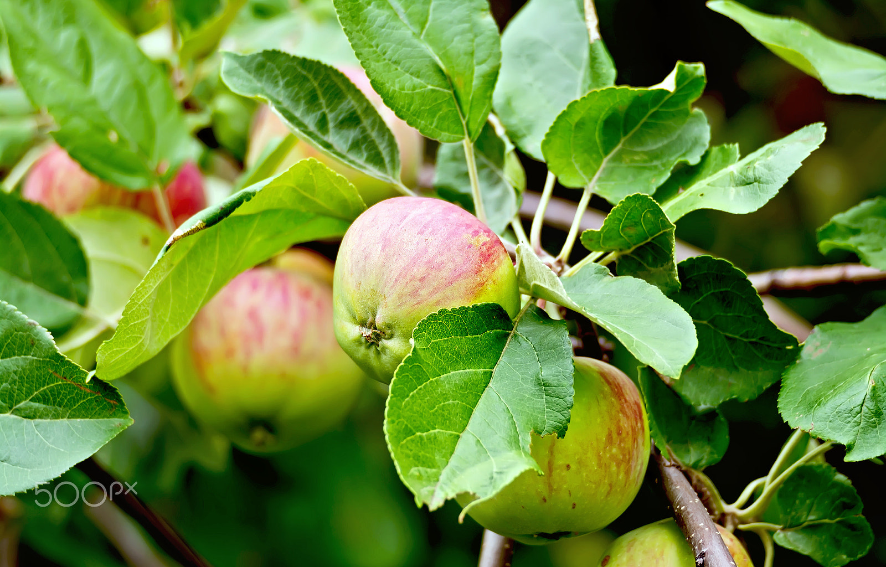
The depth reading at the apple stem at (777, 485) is 28.9 cm.
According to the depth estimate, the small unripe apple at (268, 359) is 33.9 cm from the camera.
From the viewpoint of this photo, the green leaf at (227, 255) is 28.1 cm away.
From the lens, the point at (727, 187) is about 26.6 cm away.
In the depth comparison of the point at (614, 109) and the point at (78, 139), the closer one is the point at (614, 109).
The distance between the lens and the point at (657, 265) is 26.1 cm.
